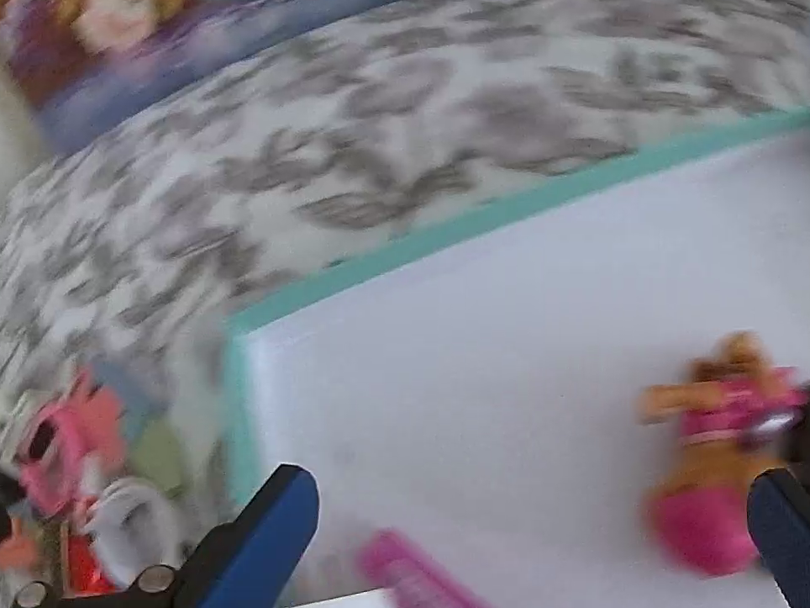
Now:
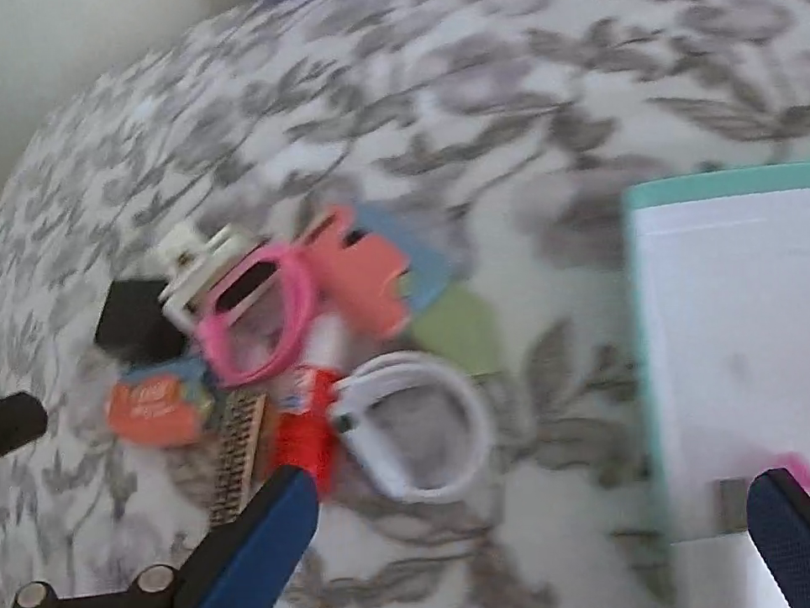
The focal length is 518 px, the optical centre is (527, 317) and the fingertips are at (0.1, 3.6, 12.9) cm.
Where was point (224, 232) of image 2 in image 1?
[23, 399]
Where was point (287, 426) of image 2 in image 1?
[74, 545]
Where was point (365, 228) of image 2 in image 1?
[100, 382]
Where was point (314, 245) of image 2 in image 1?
[73, 401]
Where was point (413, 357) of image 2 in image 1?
[129, 482]
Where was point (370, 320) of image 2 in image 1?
[108, 455]
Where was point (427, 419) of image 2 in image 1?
[155, 526]
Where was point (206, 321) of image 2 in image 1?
[27, 469]
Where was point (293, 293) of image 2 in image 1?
[67, 440]
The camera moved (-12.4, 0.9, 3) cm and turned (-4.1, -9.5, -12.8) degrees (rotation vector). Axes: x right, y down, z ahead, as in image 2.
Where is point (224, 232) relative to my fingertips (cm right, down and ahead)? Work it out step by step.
Same point in image 1: (23, 399)
Lens distortion: too large to triangulate
Estimated depth ≈ 20.9 cm
Right of the camera ≈ -14.1 cm
Down from the camera ≈ -3.9 cm
From the fingertips = (right, down, depth) − fingertips = (-14.1, -3.9, 20.9) − (0.1, 3.6, 12.9) = (-14.2, -7.5, 8.0) cm
If I closed now, would that point be between the fingertips? no
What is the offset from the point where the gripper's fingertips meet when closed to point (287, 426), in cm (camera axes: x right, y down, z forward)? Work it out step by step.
Same point in image 1: (74, 545)
Lens distortion: too large to triangulate
Estimated depth ≈ 17.9 cm
Right of the camera ≈ -9.1 cm
Down from the camera ≈ 4.2 cm
From the fingertips = (right, down, depth) − fingertips = (-9.1, 4.2, 17.9) − (0.1, 3.6, 12.9) = (-9.2, 0.6, 5.0) cm
If I closed now, would that point be between the fingertips? no
